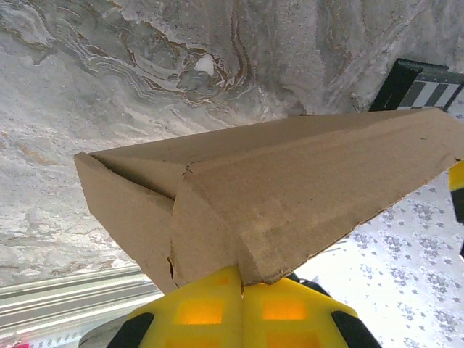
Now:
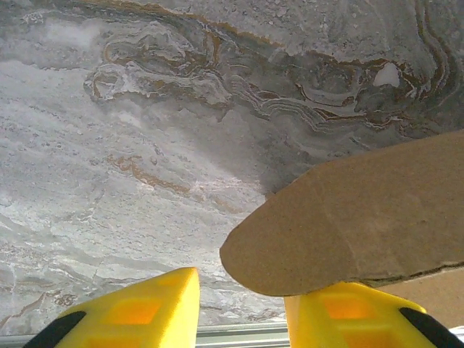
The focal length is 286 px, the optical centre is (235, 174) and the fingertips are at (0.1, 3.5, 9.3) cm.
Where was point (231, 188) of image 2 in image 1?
[44, 139]
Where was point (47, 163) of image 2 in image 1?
out of view
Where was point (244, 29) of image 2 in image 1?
out of view
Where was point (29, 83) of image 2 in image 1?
out of view
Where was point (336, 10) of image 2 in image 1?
out of view
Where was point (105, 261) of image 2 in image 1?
out of view
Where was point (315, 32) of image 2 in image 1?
[151, 6]
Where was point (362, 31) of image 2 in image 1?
[191, 21]
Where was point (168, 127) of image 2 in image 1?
out of view
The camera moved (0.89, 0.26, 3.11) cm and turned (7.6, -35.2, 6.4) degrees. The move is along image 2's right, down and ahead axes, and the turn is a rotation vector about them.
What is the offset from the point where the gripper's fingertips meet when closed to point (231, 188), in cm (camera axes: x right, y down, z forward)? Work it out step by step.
In image 1: (44, 139)
Lens distortion: small, but the parallax is too slight for a reliable depth
Depth ≈ 25.3 cm
Right of the camera = (x − centre x) × depth ÷ focal length = (231 − 235) × 25.3 ÷ 286 = -0.4 cm
Down from the camera = (y − centre y) × depth ÷ focal length = (188 − 174) × 25.3 ÷ 286 = 1.2 cm
From the fingertips = (right, down, depth) − fingertips = (-0.4, 1.2, 25.3) − (0.1, 3.5, 9.3) = (-0.5, -2.3, 16.0) cm
Between the fingers? no
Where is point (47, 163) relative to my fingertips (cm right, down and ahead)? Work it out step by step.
In image 1: out of view, so can't triangulate
Depth ≈ 22.6 cm
Right of the camera ≈ -15.1 cm
Down from the camera ≈ -0.9 cm
From the fingertips = (right, down, depth) − fingertips = (-15.1, -0.9, 22.6) − (0.1, 3.5, 9.3) = (-15.2, -4.4, 13.3) cm
Between the fingers? no
